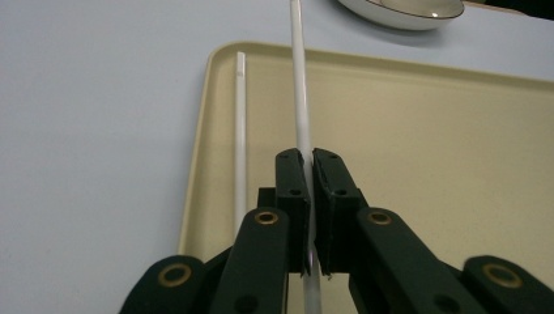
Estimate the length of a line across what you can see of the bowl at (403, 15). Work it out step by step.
True size ≈ 11.4 cm
Edges: (359, 15), (460, 15)
Size in pixels = 460 - 359 = 101 px
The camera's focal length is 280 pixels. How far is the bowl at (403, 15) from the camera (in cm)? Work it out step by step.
Distance from the camera = focal length · true size / size in pixels = 280 · 11.4 / 101 = 31.6 cm
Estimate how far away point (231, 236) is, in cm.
13.5
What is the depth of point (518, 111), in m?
0.259
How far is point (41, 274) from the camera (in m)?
0.113
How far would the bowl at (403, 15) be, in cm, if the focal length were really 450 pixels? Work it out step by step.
Distance from the camera = focal length · true size / size in pixels = 450 · 11.4 / 101 = 50.8 cm
